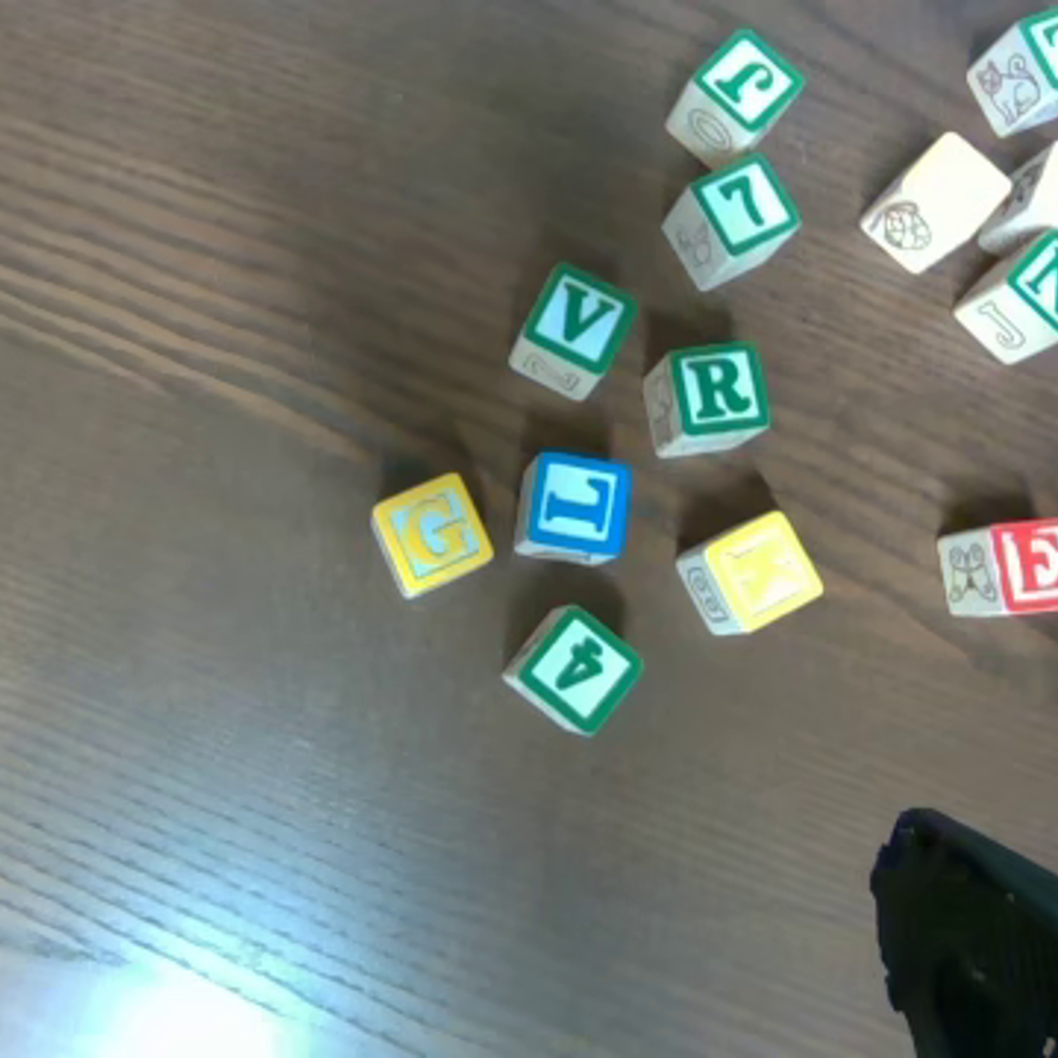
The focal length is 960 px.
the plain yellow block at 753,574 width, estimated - 4 cm.
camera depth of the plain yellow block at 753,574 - 30 cm.
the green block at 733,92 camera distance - 33 cm.
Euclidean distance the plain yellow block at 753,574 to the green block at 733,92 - 17 cm.
